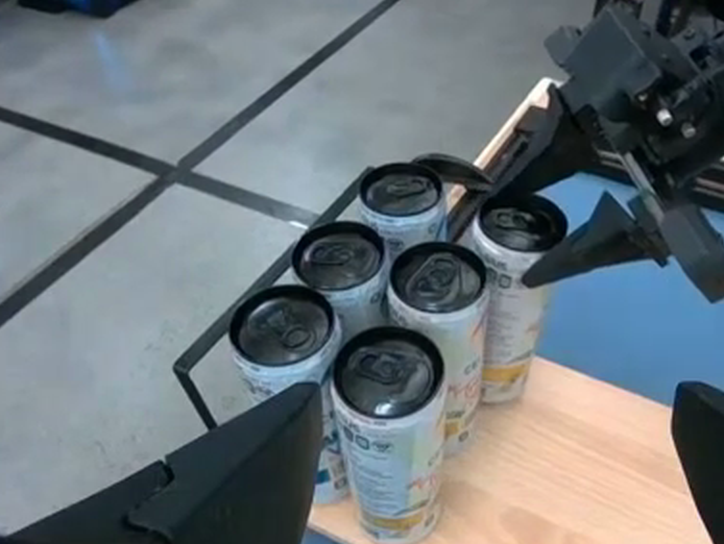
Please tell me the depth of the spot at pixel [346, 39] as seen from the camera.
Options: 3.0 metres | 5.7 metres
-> 3.0 metres
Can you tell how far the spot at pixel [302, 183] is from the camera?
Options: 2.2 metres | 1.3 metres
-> 2.2 metres
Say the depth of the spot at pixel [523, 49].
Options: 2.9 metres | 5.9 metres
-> 2.9 metres
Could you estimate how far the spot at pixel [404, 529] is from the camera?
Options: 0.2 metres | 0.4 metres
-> 0.4 metres
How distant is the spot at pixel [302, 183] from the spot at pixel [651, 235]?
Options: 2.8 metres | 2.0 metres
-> 2.0 metres
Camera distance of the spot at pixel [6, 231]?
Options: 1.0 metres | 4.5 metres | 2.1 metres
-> 2.1 metres
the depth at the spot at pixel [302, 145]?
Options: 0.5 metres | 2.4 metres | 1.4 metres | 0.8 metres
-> 2.4 metres
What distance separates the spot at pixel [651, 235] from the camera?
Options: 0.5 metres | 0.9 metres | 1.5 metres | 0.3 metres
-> 0.3 metres
